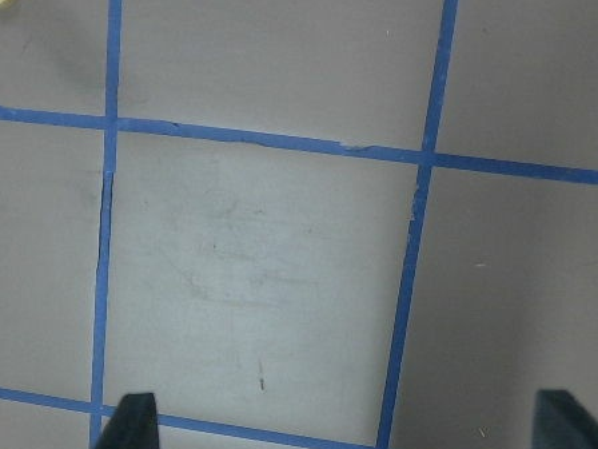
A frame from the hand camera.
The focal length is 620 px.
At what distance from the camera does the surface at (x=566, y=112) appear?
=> ~17.9in.
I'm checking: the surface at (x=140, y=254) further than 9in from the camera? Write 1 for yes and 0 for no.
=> 1
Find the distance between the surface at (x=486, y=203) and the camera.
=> ~18.3in.
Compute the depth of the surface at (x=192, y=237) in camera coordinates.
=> ~19.3in.
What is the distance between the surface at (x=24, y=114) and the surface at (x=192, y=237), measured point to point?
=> ~6.5in.
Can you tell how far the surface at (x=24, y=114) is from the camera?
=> ~19.4in.
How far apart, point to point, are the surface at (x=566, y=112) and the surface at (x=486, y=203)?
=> ~3.3in.
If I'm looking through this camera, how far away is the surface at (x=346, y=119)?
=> ~18.5in.
